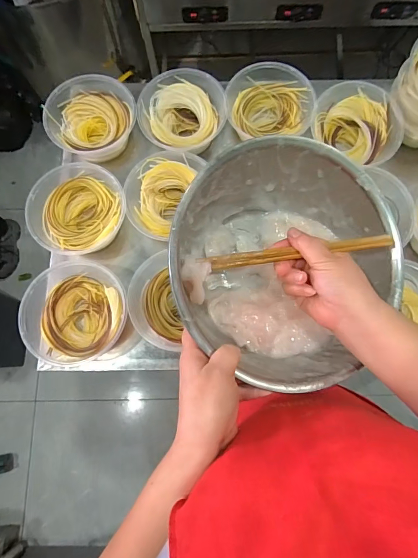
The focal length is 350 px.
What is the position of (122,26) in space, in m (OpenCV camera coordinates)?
(-0.313, -0.914, 1.277)

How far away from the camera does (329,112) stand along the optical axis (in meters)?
0.66

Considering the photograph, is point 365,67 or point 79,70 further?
point 365,67

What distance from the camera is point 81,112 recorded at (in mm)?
681

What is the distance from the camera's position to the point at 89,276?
61.0 cm

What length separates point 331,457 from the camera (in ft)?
0.84

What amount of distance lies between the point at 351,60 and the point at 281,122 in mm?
1231

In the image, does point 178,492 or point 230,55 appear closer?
point 178,492

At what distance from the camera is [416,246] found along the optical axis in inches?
24.32

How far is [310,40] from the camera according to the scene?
154.0cm

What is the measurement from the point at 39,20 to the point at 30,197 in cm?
91.1

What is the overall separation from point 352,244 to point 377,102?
15.65 inches

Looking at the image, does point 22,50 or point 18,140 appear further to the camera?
point 18,140

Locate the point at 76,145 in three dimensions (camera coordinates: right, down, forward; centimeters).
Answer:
(-25.1, -25.2, 66.7)

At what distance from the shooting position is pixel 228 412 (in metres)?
0.31

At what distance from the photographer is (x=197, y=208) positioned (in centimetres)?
40.7

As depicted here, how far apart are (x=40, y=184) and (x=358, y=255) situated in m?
0.53

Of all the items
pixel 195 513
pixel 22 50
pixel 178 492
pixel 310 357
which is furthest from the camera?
pixel 22 50

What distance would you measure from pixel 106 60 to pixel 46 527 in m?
1.70

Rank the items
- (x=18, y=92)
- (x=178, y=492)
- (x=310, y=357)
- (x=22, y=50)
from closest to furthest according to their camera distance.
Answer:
1. (x=178, y=492)
2. (x=310, y=357)
3. (x=22, y=50)
4. (x=18, y=92)

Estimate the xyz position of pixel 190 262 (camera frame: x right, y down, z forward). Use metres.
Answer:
(-0.020, -0.017, 0.380)

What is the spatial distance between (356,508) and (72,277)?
1.720 feet

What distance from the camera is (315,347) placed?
0.44 m
